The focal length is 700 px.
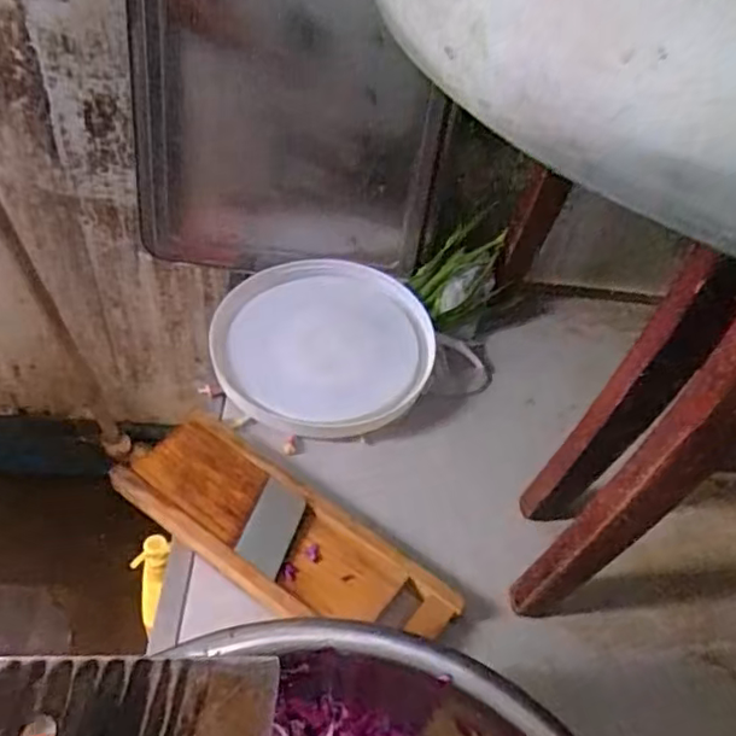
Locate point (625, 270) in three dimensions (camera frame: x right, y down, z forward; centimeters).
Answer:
(32.5, -12.3, 88.4)

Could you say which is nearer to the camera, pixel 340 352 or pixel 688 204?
pixel 688 204

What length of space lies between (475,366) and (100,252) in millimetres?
497

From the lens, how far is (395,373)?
2.333 feet

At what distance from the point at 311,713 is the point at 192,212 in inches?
23.96

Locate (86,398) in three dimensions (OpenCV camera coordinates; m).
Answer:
(-0.435, 0.048, 1.082)

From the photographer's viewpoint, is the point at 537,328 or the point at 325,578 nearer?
the point at 325,578

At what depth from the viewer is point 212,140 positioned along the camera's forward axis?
821mm

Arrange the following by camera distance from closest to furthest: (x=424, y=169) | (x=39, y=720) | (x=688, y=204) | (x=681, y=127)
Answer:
(x=39, y=720)
(x=681, y=127)
(x=688, y=204)
(x=424, y=169)

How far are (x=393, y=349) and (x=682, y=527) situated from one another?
0.32 metres

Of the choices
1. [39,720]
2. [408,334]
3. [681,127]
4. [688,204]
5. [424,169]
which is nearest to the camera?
[39,720]

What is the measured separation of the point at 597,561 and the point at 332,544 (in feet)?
0.69

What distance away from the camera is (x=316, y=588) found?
1.842ft

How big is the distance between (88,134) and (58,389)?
0.44 meters

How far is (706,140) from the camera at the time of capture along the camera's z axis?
0.672 ft

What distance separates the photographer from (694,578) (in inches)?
24.57

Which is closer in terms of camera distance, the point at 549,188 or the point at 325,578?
the point at 325,578

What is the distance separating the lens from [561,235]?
865 mm

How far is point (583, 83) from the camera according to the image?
21.9 cm

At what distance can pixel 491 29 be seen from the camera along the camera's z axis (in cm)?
23.5

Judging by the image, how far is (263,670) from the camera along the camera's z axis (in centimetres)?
23.0

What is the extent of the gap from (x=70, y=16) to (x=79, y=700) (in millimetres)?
695

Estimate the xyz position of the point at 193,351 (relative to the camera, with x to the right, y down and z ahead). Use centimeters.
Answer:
(-25.5, -2.4, 102.3)
